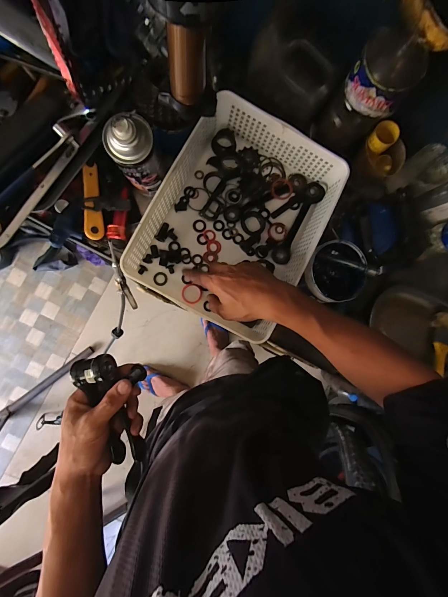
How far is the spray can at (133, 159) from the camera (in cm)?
40.3
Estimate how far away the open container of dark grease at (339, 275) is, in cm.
48.1
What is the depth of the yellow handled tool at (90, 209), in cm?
46.6
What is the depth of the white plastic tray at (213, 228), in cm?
46.6
